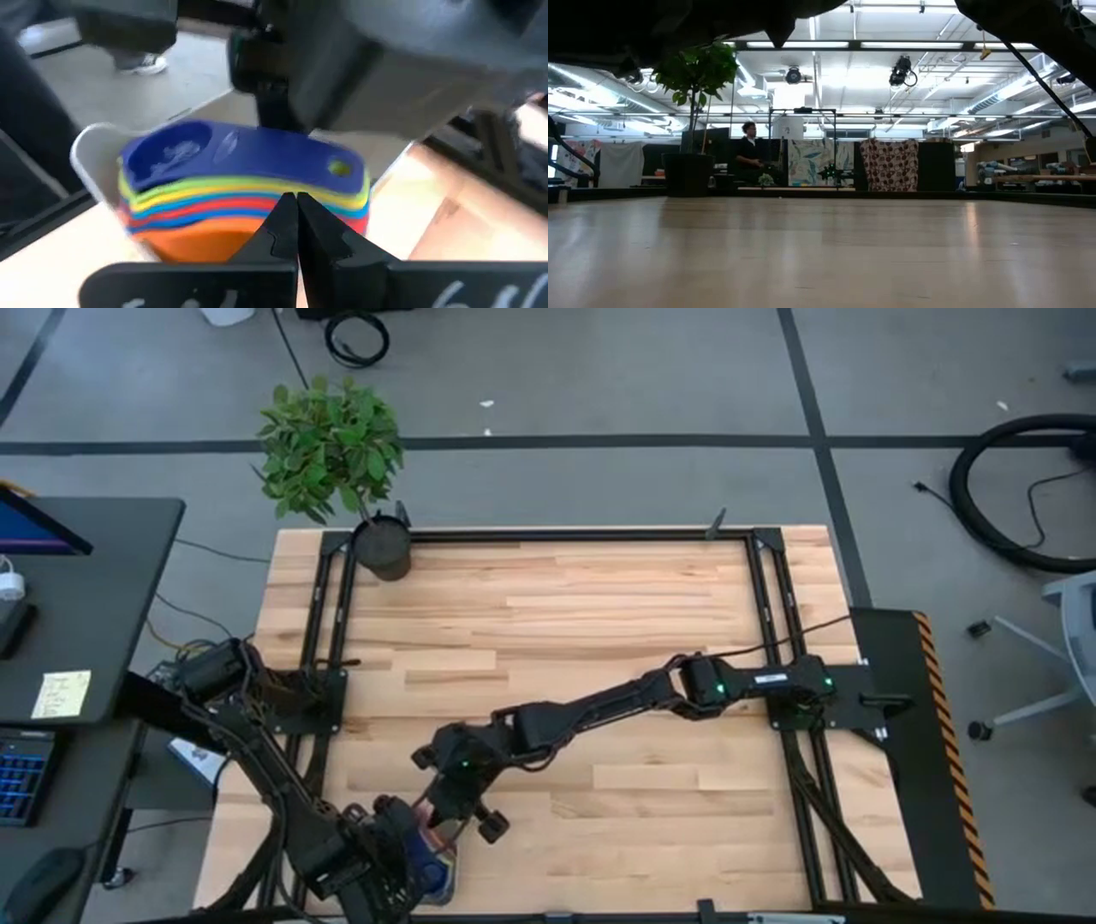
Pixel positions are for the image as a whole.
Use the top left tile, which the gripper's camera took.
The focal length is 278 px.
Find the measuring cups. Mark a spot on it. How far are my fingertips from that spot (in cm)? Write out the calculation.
Where the fingertips would meet: at (298, 203), depth ≈ 10.9 cm
Measuring cups: at (240, 180), depth ≈ 13.0 cm
Forward = object depth - fingertip depth = 13.0 - 10.9 = 2.1 cm
Right of the fingertips ≈ -2.5 cm
Down from the fingertips ≈ -0.7 cm
Total distance = √(forward² + right² + down²) = √(2.1² + (-2.5)² + (-0.7)²) = 3.3 cm
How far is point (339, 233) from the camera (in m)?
0.07
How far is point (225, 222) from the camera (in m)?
0.13
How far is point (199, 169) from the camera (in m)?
0.14
